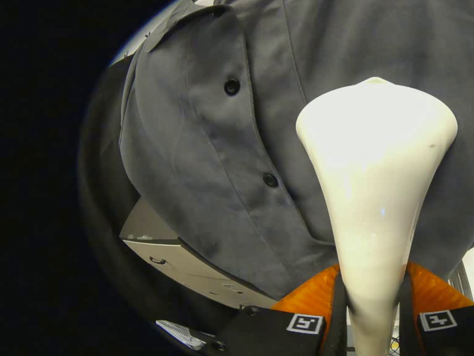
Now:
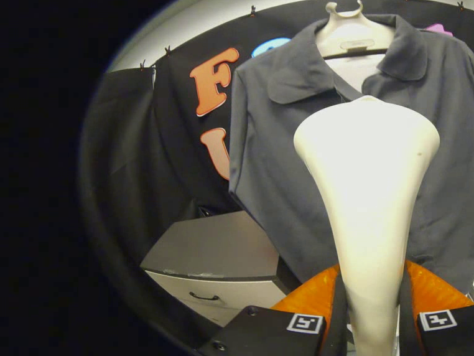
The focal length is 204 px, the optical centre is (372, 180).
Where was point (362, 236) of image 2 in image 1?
moved
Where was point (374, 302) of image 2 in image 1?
moved
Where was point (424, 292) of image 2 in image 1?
on the gripper
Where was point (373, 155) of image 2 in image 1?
moved
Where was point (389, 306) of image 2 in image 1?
moved
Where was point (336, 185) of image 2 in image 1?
moved
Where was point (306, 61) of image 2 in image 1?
out of view
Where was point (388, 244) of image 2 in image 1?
moved
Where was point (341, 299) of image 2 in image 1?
on the gripper
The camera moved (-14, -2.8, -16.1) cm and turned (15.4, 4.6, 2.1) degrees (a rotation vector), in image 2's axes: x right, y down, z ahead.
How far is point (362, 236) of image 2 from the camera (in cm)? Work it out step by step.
Same point in image 1: it moved, so can't triangulate
Depth ~ 10.5 cm
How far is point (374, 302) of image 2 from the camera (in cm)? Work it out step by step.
Same point in image 1: it moved, so can't triangulate
Depth ~ 10.0 cm
